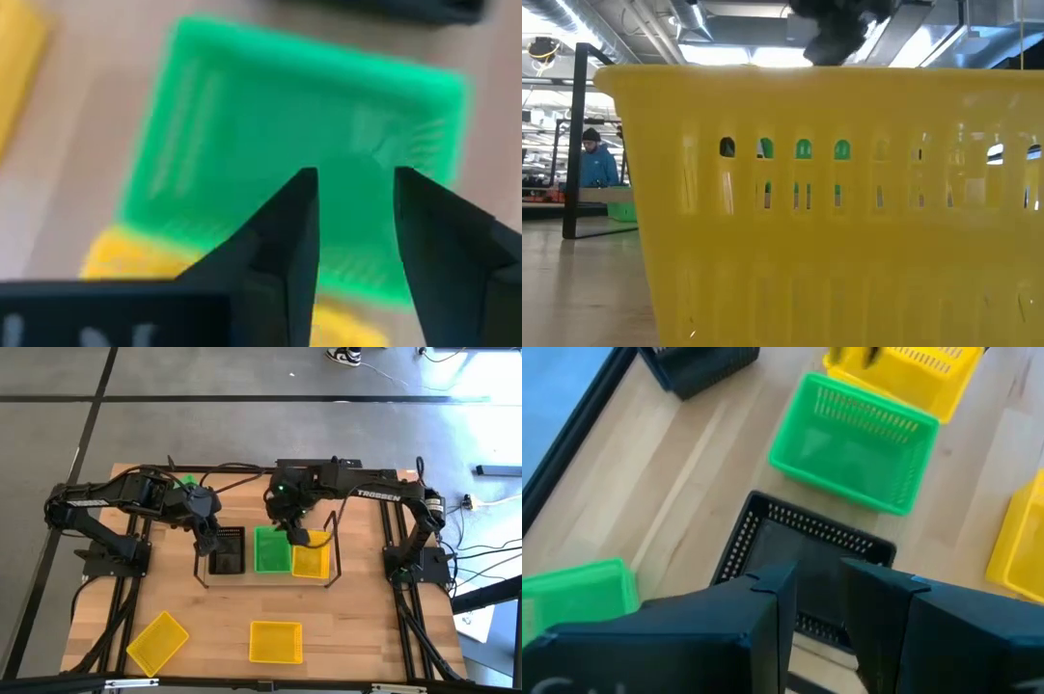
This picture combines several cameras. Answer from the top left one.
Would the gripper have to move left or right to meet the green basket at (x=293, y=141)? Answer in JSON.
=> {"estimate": "left"}
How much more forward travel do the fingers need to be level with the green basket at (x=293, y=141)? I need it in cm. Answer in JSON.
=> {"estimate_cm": 17.3}
